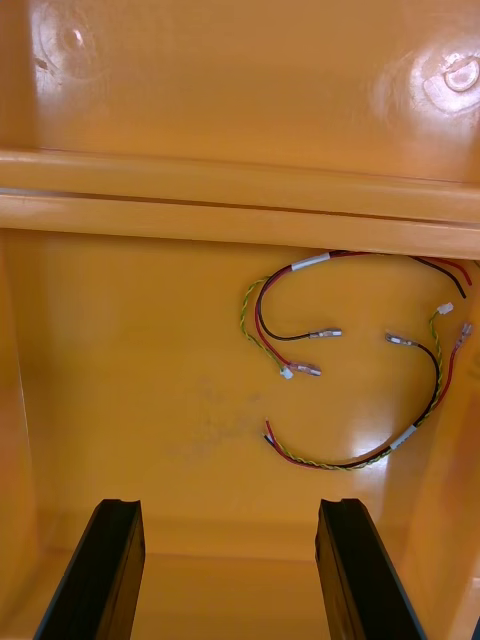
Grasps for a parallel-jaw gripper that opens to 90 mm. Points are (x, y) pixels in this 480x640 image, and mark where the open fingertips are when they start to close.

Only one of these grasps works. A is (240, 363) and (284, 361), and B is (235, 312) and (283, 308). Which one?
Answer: B

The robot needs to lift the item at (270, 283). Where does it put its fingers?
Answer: [[236, 309], [282, 305]]

